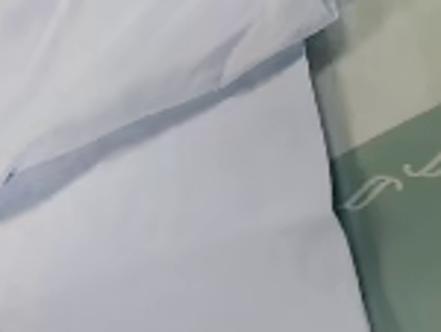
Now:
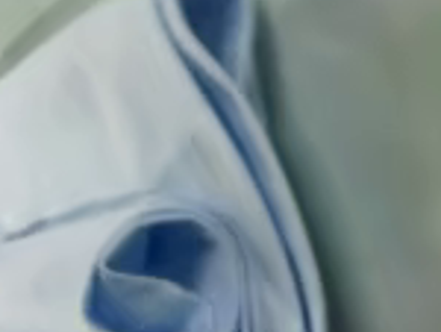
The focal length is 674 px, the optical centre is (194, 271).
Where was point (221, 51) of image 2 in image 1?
out of view
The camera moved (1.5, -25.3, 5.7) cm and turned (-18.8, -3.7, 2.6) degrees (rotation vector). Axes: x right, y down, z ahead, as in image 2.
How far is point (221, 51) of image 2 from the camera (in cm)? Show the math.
In image 1: out of view, so can't triangulate
Depth by eye ≈ 14.8 cm
